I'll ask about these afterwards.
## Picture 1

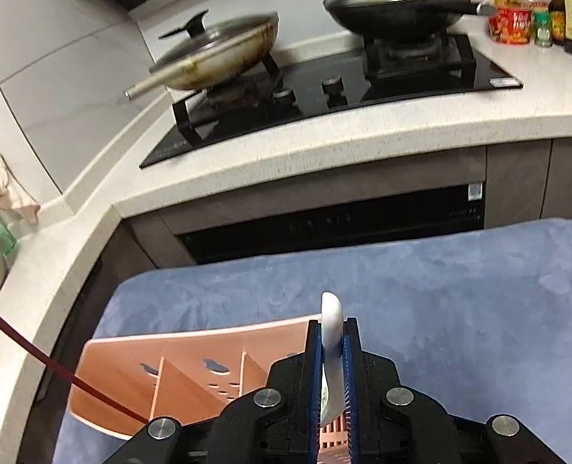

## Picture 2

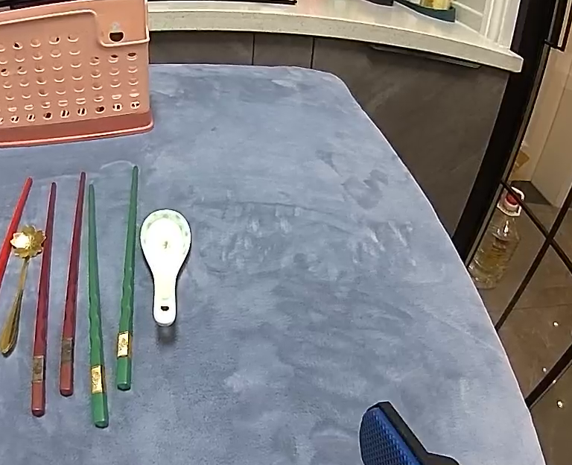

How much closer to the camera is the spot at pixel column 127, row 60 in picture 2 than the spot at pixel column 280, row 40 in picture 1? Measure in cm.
47.5
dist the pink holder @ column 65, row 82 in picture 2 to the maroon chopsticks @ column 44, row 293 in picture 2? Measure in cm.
24.2
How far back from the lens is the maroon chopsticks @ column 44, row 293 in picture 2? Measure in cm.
28.9
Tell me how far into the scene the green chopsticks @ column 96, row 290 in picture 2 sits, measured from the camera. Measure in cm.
29.8
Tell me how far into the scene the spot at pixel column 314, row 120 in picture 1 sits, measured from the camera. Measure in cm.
55.2
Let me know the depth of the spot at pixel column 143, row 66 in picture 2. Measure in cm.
44.4
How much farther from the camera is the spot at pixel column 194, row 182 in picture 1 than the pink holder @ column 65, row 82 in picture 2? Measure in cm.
14.1
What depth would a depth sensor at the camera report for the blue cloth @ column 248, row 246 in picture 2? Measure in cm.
36.2
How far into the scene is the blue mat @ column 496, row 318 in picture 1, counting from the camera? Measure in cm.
25.8
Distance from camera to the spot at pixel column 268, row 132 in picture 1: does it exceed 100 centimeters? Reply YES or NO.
NO
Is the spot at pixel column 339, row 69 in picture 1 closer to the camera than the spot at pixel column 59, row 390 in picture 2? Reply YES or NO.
NO
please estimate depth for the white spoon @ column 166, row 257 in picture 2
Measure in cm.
32.5
